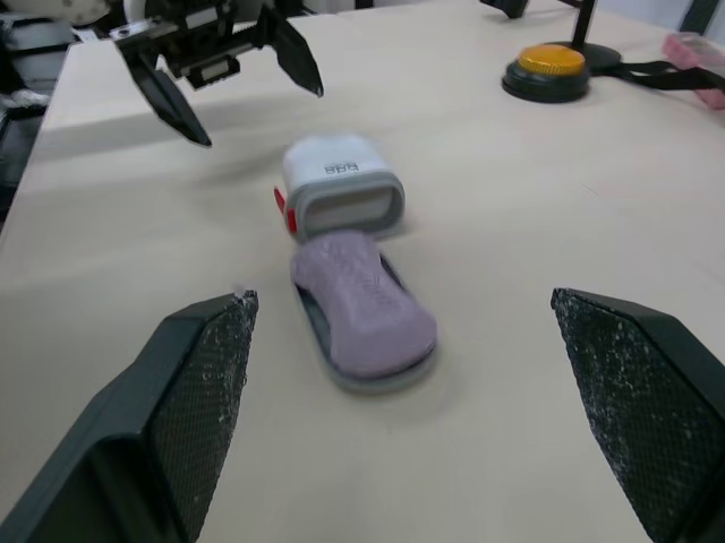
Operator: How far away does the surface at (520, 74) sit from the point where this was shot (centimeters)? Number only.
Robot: 43.8
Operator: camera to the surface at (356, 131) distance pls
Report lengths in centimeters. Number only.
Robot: 38.1
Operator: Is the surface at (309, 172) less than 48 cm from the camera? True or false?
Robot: True
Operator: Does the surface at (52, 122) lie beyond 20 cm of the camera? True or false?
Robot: True
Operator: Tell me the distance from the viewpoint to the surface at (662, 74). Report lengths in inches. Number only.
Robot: 17.3
